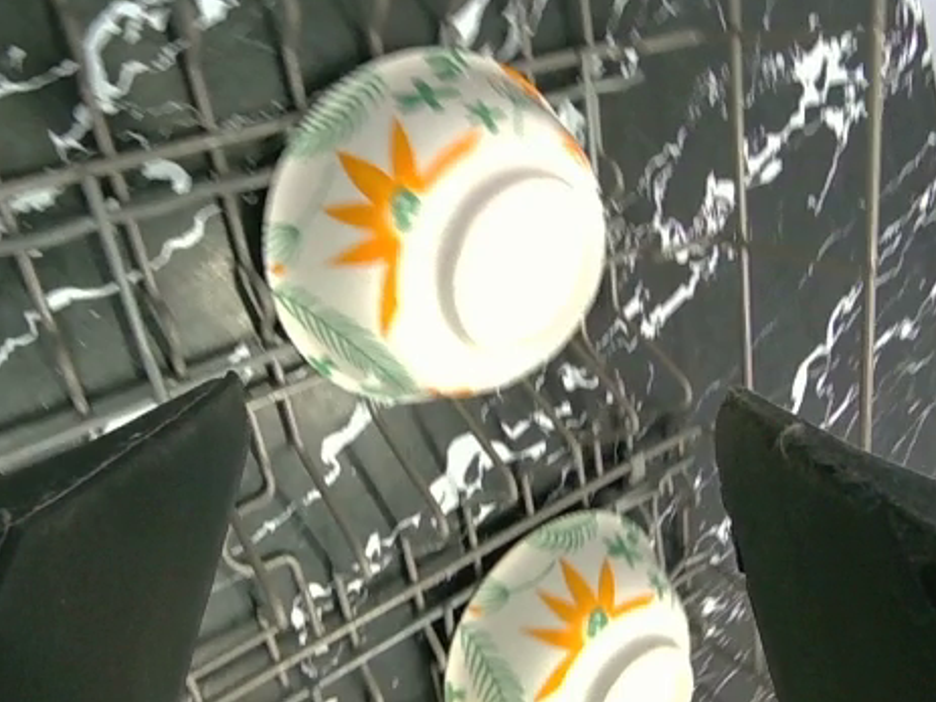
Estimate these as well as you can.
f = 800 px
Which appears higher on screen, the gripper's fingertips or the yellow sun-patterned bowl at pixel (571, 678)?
In the image, the gripper's fingertips appear higher than the yellow sun-patterned bowl at pixel (571, 678).
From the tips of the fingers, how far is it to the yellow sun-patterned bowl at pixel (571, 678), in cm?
I'd put it at 19.9 centimetres.
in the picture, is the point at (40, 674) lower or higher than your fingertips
In the picture, the point at (40, 674) appears lower than the fingertips.
